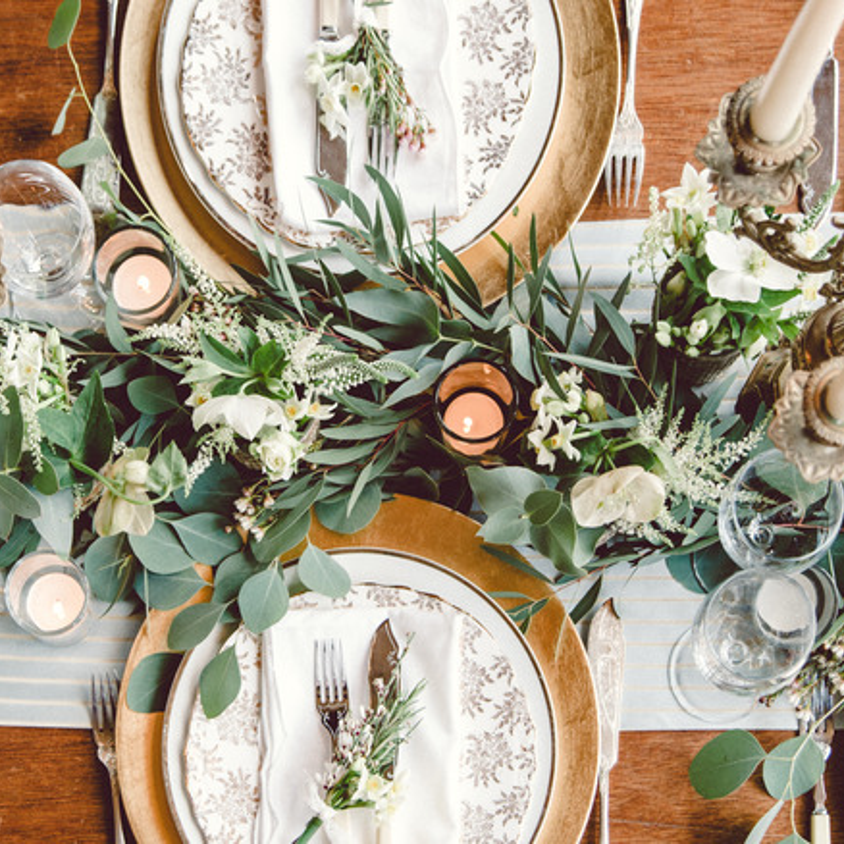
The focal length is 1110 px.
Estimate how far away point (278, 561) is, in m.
0.688
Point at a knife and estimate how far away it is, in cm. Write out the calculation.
Location: (823, 133)
Edge pixels: (814, 203), (833, 51)
Size in the image = √((833 − 814)² + (203 − 51)²) = 153 px
True size ≈ 9.9 cm
Depth = focal length × true size / size in the image = 1110 × 9.9 / 153 = 71.8 cm
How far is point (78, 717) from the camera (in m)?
0.724
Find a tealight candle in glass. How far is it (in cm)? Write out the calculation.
Location: (137, 276)
Edge pixels: (118, 230), (155, 322)
Size in the image = √((155 − 118)² + (322 − 230)²) = 99 px
True size ≈ 6.4 cm
Depth = focal length × true size / size in the image = 1110 × 6.4 / 99 = 71.8 cm
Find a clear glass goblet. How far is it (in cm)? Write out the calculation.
Location: (742, 644)
Edge pixels: (685, 710), (802, 580)
Size in the image = √((802 − 685)² + (710 − 580)²) = 175 px
True size ≈ 11.0 cm
Depth = focal length × true size / size in the image = 1110 × 11.0 / 175 = 69.8 cm
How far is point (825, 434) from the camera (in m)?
0.477
